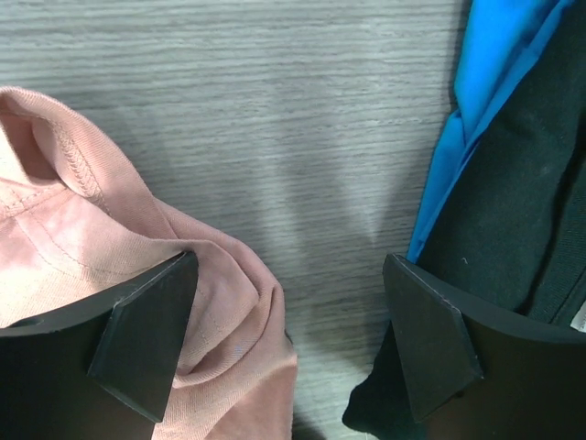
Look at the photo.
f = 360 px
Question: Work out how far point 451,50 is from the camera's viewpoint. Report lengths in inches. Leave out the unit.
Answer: 6.5

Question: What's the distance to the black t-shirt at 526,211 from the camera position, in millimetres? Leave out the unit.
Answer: 134

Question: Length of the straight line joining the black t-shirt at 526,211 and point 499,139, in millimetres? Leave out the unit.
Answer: 29

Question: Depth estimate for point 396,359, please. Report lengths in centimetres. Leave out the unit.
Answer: 13.4

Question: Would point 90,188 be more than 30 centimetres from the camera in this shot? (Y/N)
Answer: N

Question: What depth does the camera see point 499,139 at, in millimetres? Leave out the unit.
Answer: 136

